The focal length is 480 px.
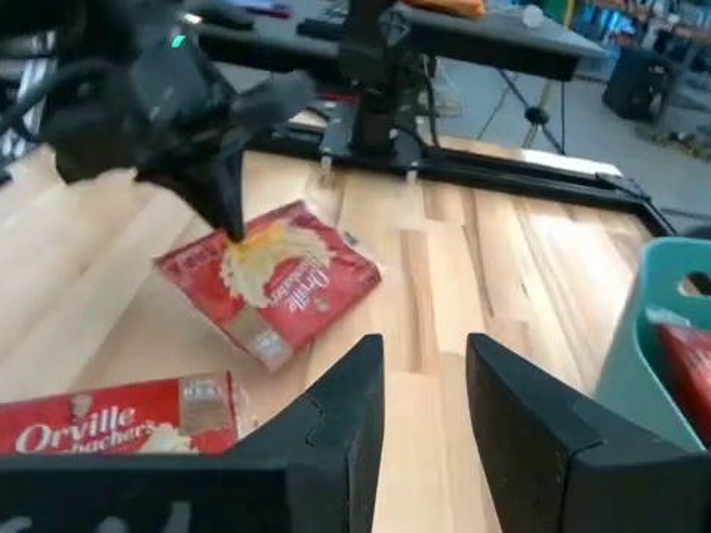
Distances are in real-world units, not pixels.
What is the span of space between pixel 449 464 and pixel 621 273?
0.322 m

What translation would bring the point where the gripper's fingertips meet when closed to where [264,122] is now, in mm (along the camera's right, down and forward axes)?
(-69, -102, 169)

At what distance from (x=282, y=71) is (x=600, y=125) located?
372.0cm

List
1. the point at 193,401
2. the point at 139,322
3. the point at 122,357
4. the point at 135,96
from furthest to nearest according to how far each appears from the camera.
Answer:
the point at 139,322 > the point at 122,357 > the point at 193,401 > the point at 135,96

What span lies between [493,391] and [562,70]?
35.18 inches

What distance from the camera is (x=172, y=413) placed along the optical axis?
0.907ft

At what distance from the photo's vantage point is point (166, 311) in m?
0.354

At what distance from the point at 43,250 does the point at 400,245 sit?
303mm

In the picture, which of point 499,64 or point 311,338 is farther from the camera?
point 499,64

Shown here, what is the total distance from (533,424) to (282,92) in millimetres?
244

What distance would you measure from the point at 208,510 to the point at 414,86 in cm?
57.1

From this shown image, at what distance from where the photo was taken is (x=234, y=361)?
32.5 cm

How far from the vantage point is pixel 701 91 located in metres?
3.907

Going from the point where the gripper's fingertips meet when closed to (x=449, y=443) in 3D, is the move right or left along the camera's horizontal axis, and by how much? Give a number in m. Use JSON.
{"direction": "right", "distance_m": 0.042}

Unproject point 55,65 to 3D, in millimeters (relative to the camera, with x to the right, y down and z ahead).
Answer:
(-154, -103, 255)

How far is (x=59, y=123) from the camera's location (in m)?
0.257

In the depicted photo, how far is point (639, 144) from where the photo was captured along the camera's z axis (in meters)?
3.507

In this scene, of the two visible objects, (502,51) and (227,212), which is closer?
(227,212)

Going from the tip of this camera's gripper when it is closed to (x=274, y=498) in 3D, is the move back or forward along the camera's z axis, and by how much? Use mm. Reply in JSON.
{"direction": "back", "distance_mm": 73}

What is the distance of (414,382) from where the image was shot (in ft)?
1.086

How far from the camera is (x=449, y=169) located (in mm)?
601

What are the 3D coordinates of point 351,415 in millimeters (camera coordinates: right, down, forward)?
(0, 21, 67)

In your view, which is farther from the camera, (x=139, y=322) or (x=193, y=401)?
(x=139, y=322)

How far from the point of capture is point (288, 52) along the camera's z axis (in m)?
0.843

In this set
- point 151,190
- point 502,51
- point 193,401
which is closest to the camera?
point 193,401

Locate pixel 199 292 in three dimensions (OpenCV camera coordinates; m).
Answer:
(-0.099, 0.017, 0.312)

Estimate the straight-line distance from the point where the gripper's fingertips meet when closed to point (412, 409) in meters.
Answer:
0.218
